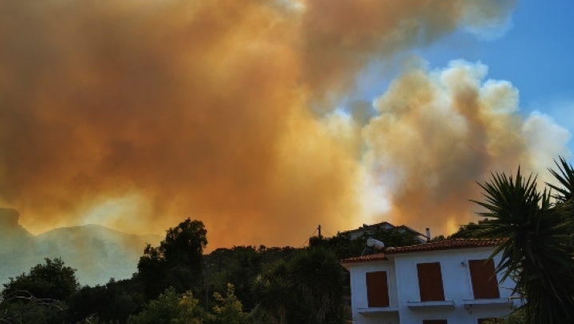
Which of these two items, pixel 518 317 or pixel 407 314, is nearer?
pixel 518 317

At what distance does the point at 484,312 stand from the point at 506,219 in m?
18.7

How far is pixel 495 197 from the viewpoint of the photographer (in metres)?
12.7

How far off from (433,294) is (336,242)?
3613cm

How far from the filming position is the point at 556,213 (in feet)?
39.2

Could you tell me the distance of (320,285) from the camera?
25665 millimetres

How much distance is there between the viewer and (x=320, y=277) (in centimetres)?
2592

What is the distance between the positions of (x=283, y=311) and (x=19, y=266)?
5509 cm

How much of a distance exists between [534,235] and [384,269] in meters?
21.3

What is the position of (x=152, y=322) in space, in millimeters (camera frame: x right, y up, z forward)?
(-5957, -7105, 20052)

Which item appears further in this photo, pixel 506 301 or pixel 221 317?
pixel 506 301

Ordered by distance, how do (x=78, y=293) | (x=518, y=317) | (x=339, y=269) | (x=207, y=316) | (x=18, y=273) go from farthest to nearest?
1. (x=18, y=273)
2. (x=78, y=293)
3. (x=339, y=269)
4. (x=207, y=316)
5. (x=518, y=317)

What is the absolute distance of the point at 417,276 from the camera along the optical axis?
2996cm

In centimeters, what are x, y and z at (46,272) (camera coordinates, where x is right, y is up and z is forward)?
(-2820, -1293, 5282)

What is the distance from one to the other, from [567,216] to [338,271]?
1549 centimetres

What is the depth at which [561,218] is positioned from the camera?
1186 cm

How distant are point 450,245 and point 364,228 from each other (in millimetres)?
47608

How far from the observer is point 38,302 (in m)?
8.91

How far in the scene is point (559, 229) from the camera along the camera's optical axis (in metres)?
11.8

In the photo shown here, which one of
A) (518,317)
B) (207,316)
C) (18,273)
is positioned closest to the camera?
(518,317)

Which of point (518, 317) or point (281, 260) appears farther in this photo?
point (281, 260)

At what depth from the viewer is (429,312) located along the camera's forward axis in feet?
96.5

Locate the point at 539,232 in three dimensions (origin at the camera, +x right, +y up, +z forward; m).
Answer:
(6.44, -1.79, 11.77)
